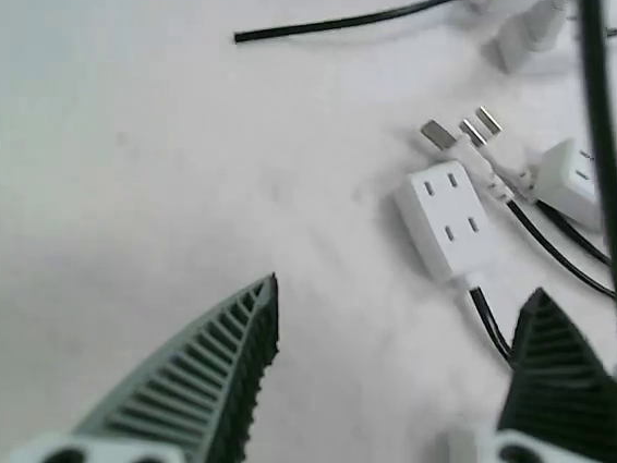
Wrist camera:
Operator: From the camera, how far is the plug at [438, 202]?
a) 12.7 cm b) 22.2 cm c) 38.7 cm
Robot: b)
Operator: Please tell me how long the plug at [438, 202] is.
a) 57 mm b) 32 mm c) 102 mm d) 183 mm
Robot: a)
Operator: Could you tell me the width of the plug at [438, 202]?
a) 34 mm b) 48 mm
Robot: a)
